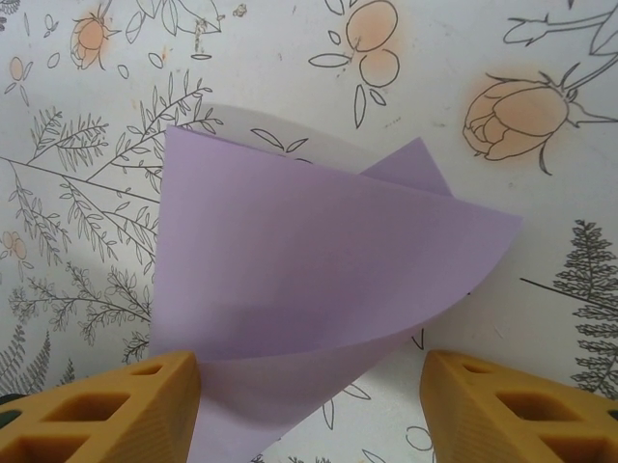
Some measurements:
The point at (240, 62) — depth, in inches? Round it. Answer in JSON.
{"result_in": 4}

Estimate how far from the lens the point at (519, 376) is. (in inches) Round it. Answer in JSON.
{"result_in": 3}

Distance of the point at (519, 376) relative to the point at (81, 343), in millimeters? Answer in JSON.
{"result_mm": 162}

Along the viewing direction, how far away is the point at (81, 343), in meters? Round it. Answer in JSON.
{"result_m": 0.16}

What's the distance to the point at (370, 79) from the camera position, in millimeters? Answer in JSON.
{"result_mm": 91}

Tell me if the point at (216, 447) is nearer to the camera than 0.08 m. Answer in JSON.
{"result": false}

